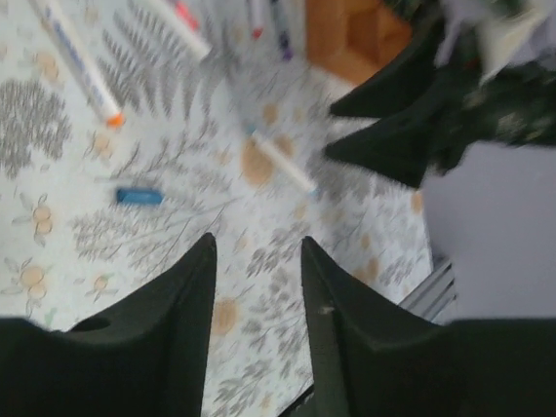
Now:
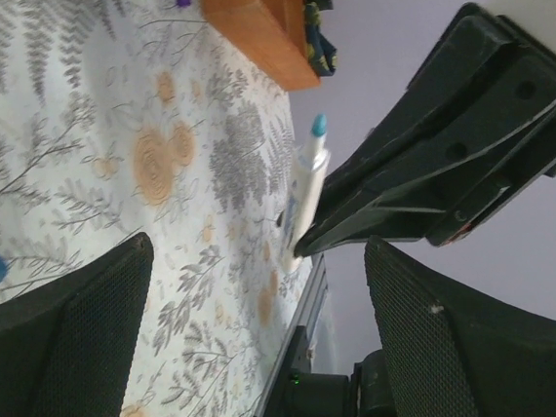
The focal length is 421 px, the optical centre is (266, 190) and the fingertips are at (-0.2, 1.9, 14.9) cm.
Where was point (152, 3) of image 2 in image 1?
[263, 62]
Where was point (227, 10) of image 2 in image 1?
[323, 58]
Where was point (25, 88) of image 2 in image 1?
[180, 116]
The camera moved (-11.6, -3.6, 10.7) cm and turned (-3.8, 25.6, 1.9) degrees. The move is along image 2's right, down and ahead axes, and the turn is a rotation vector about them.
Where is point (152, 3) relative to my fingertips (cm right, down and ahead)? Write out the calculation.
In image 1: (263, 62)
Lens distortion: small
Without the rotation = (263, 62) rotated by (3.8, -25.6, -1.9) degrees = (52, 17)
Disparity in x = 52 - 152 = -100 px
Pixels from centre = 52 - 266 = -214 px
Depth = (focal length * move right - pixels from centre * move ahead) / disparity = (421 * (-11.6) - (-214) * 10.7) / (-100) = (-4883.6 - (-2289.8)) / (-100) = -2593.8 / (-100) = 25.9 cm
Right of the camera = (x - centre x) * depth / focal length = (152 - 266) * 25.9 / 421 = -7.0 cm
Down from the camera = (y - centre y) * depth / focal length = (3 - 190) * 25.9 / 421 = -11.5 cm
From the fingertips = (right, down, depth) - fingertips = (-7.0, -11.5, 25.9) - (-0.2, 1.9, 14.9) = (-6.8, -13.4, 11.0) cm
Is that point where the fingertips would close? no
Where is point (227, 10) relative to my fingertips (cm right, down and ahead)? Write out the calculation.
In image 1: (323, 58)
Lens distortion: small
Without the rotation = (323, 58) rotated by (3.8, -25.6, -1.9) degrees = (124, 21)
Disparity in x = 124 - 227 = -103 px
Pixels from centre = 124 - 266 = -142 px
Depth = (focal length * move right - pixels from centre * move ahead) / disparity = (421 * (-11.6) - (-142) * 10.7) / (-103) = (-4883.6 - (-1519.4)) / (-103) = -3364.2 / (-103) = 32.7 cm
Right of the camera ≈ -3.0 cm
Down from the camera ≈ -14.1 cm
From the fingertips = (right, down, depth) - fingertips = (-3.0, -14.1, 32.7) - (-0.2, 1.9, 14.9) = (-2.8, -16.0, 17.8) cm
Is that point where the fingertips would close? no
